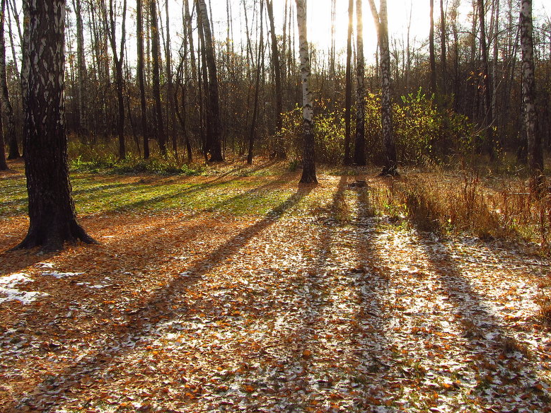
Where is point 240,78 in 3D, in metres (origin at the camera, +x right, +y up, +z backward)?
(-2.45, 9.06, -29.58)

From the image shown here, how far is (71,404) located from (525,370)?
290cm

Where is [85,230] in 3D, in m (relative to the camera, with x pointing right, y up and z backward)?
(-2.92, -0.36, -6.46)

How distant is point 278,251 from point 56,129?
3.15 metres

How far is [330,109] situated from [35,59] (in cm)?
1974

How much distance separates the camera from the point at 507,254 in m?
5.33

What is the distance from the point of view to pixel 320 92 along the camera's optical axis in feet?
73.5

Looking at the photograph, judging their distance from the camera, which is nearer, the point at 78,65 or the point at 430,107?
the point at 430,107

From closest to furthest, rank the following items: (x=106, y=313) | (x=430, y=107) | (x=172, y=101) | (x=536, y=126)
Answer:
(x=106, y=313), (x=536, y=126), (x=430, y=107), (x=172, y=101)

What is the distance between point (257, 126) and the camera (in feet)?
79.3

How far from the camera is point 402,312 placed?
3.77 metres

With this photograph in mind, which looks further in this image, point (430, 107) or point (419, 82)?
point (419, 82)

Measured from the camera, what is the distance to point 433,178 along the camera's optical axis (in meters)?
10.7

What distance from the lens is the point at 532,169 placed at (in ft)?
33.8

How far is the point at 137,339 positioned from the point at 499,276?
3.76 metres

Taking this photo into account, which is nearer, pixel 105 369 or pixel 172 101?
pixel 105 369

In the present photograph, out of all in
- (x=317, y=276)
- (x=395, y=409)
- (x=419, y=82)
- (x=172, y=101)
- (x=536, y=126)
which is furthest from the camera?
(x=419, y=82)

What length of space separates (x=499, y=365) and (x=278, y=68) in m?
15.7

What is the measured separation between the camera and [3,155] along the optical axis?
13646 mm

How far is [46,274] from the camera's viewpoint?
174 inches

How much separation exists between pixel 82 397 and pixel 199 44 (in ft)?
80.3

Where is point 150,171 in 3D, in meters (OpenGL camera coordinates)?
(-4.32, 1.21, -14.45)

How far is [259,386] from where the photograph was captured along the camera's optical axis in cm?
271
